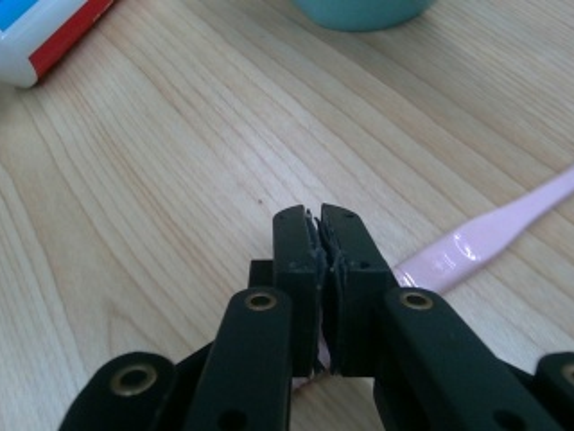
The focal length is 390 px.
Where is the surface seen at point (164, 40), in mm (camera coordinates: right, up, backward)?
(-55, 78, -172)

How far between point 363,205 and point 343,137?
0.090ft

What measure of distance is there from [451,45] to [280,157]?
0.080 m

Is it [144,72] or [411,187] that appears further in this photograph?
[144,72]

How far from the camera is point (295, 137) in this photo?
0.456 ft

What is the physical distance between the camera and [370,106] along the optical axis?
0.141 m

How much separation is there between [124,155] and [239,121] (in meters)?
0.045

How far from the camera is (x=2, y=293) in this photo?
0.126 metres

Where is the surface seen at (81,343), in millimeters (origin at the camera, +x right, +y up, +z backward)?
(-62, -39, -115)

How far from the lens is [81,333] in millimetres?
116

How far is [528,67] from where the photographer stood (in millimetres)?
140

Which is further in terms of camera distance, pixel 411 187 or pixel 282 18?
pixel 282 18

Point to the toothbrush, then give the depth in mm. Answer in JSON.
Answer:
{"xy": [501, 230], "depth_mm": 115}

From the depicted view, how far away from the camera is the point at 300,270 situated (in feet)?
0.245

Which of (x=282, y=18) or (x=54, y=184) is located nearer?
(x=54, y=184)

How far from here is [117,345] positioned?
113 millimetres

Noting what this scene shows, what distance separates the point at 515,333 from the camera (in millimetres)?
102
